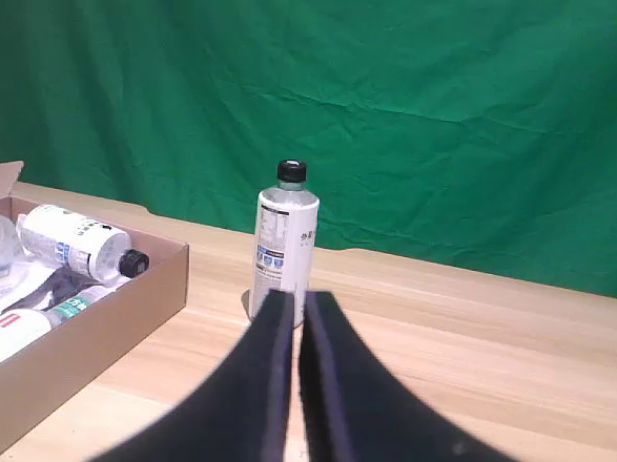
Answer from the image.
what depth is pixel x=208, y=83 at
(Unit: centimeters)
The camera is 110.5 centimeters from pixel x=208, y=83.
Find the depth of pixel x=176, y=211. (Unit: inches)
47.2 inches.
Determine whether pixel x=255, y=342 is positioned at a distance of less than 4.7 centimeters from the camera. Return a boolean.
false
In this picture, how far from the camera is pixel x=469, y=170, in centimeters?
Maybe 101.2 centimeters.
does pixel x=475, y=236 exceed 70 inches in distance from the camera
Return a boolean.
false
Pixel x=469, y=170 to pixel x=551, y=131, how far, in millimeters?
Around 155 millimeters.
